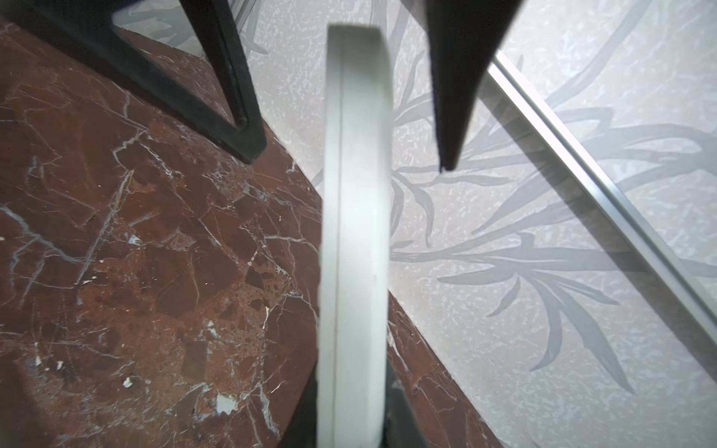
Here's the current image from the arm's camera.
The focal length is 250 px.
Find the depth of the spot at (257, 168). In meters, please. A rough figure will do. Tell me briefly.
From where the picture was taken, the spot at (257, 168) is about 0.46 m away.
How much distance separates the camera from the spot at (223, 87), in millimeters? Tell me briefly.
The estimated depth of the spot at (223, 87) from the camera is 108 mm.
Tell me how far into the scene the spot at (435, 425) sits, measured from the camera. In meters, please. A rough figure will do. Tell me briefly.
The spot at (435, 425) sits 0.41 m from the camera.
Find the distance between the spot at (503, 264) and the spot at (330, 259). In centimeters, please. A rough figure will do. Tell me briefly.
Between the spot at (503, 264) and the spot at (330, 259), the distance is 53 cm.
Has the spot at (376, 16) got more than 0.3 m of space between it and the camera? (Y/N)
Y
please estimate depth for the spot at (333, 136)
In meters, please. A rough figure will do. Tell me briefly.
The spot at (333, 136) appears at a camera distance of 0.05 m.
